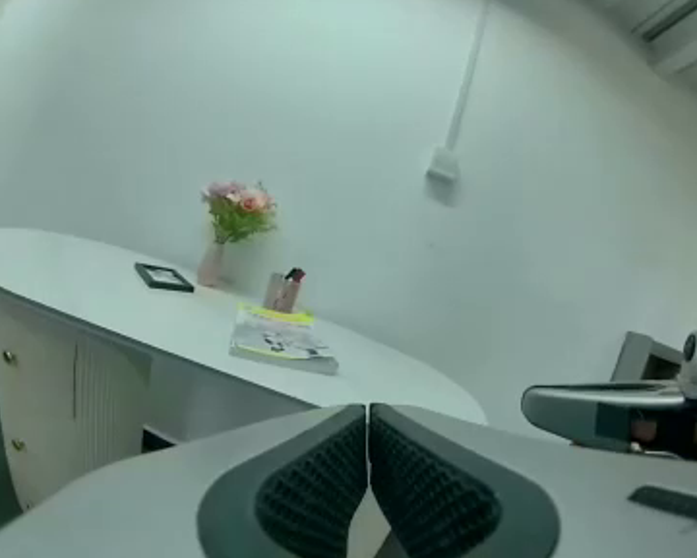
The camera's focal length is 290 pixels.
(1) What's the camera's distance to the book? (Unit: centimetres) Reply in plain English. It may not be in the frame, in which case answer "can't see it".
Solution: Close to 57.1 cm.
